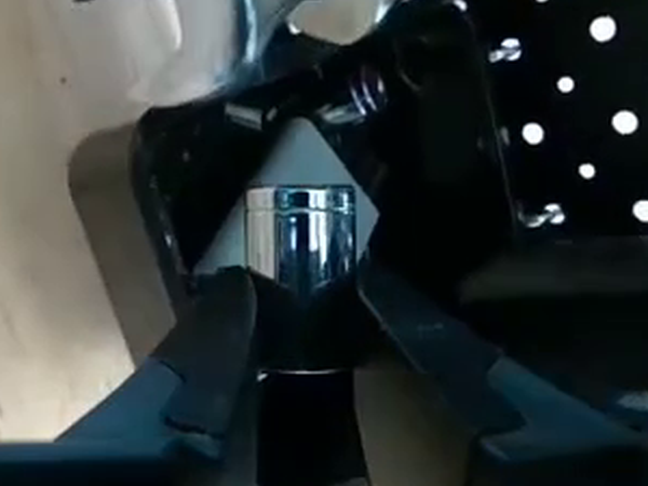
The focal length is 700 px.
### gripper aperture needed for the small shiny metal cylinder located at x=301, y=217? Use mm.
16 mm

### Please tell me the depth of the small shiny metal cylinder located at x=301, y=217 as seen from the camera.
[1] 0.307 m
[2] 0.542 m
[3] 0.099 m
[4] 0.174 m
[3] 0.099 m

